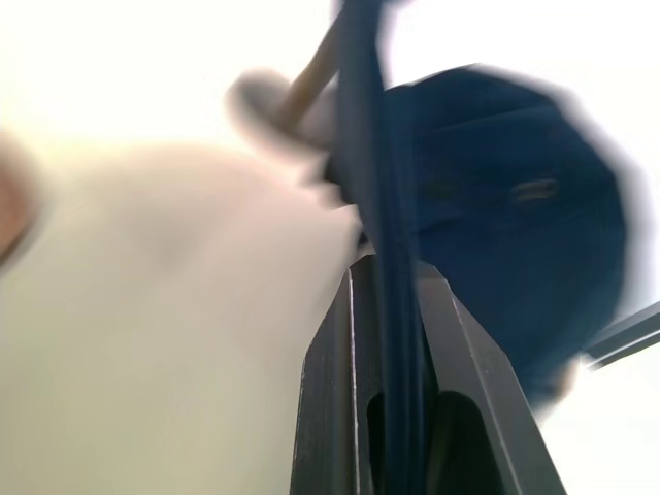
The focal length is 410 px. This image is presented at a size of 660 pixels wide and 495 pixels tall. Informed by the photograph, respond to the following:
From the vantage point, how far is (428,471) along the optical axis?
6.1 cm

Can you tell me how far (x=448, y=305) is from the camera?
0.072 meters

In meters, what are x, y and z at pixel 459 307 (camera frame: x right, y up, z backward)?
(0.024, -0.011, -0.073)

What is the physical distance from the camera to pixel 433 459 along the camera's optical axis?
61mm

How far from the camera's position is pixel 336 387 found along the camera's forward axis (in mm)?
61

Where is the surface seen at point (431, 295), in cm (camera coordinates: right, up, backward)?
(1.9, -0.9, -7.3)

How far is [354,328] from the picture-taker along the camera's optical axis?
0.220 ft

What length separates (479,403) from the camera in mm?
59

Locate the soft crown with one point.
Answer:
(515, 238)

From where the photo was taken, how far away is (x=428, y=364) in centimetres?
6.3

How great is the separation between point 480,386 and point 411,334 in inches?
0.49

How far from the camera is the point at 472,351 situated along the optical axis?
6.6 centimetres
